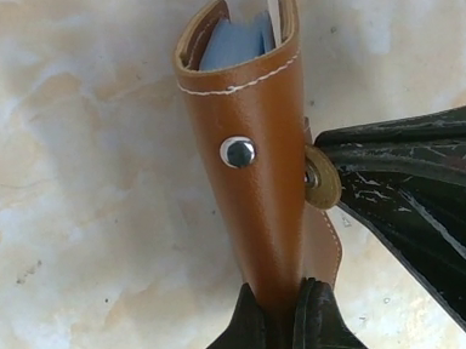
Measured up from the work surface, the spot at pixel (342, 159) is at 1.4 inches.
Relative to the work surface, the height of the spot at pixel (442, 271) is 2.2 inches.
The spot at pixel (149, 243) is 0.0 inches above the work surface.
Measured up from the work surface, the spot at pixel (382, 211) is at 1.6 inches.
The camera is 6.3 inches above the work surface.
